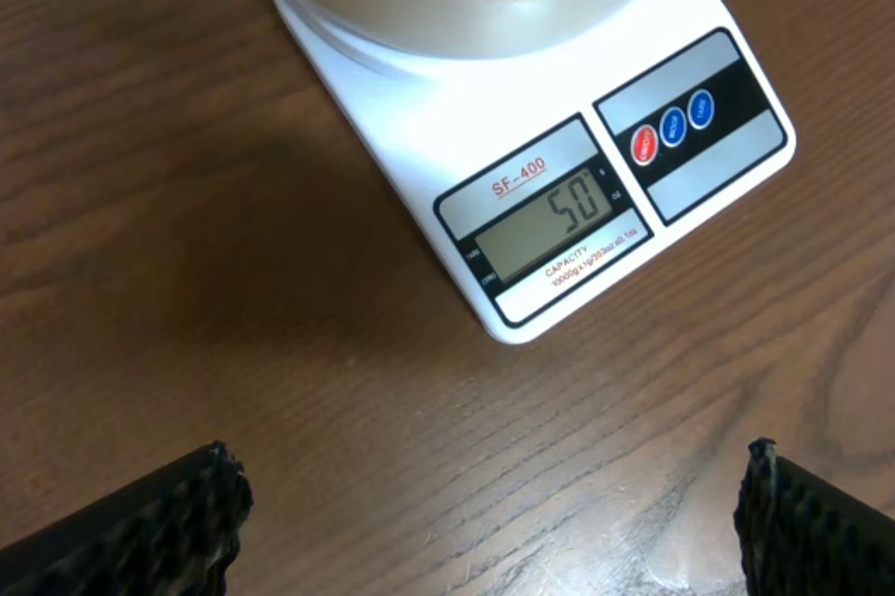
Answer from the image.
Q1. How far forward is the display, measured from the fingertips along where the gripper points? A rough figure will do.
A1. The display is 13cm ahead.

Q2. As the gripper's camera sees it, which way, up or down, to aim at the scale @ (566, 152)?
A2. Up, toward the scale.

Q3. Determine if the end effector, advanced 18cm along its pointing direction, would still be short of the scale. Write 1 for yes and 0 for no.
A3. 0

